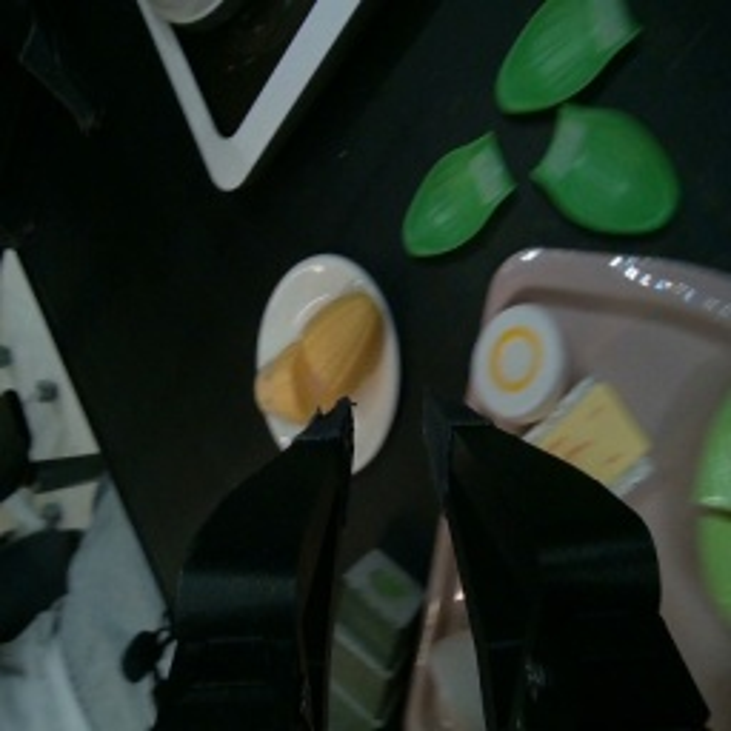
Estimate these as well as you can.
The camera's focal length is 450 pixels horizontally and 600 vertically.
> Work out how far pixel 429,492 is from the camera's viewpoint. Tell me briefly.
11.4 in.
